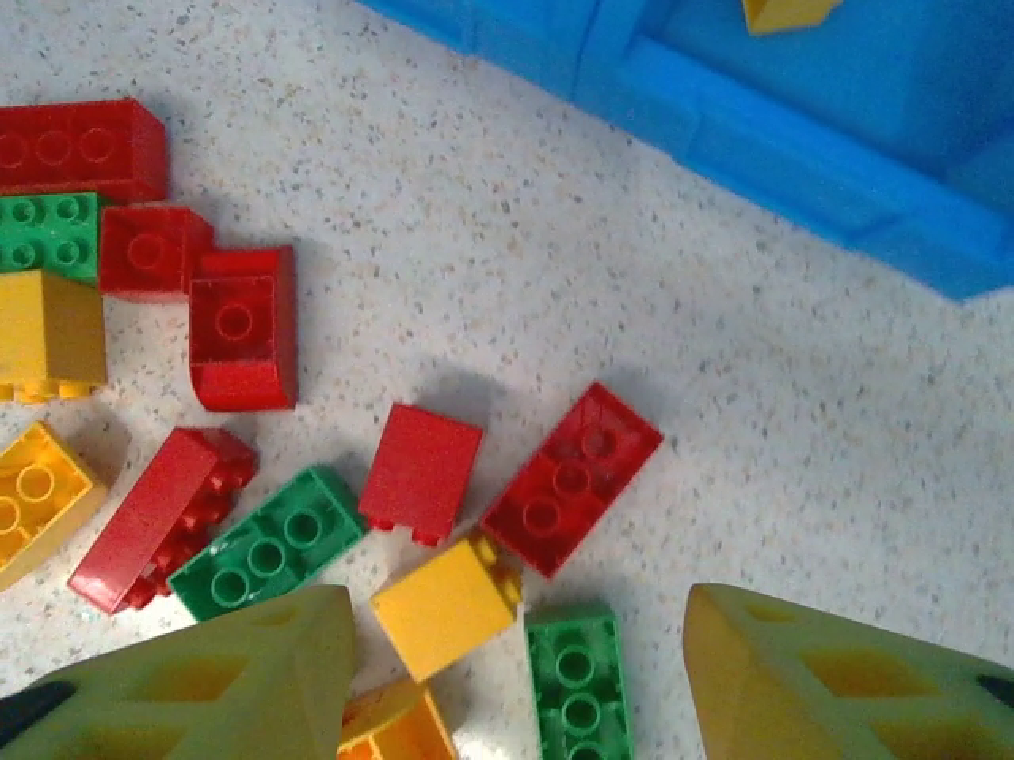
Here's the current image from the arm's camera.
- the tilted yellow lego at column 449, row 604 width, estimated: 32 mm
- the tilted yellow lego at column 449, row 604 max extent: 48 mm
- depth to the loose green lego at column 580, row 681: 207 mm
